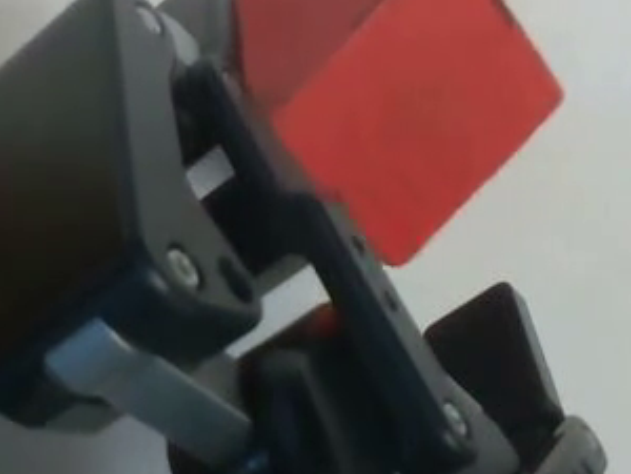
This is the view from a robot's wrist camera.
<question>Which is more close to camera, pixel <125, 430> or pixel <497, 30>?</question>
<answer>pixel <497, 30></answer>
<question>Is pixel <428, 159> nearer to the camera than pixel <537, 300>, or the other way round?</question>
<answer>pixel <428, 159></answer>
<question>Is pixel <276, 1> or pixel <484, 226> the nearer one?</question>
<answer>pixel <276, 1></answer>
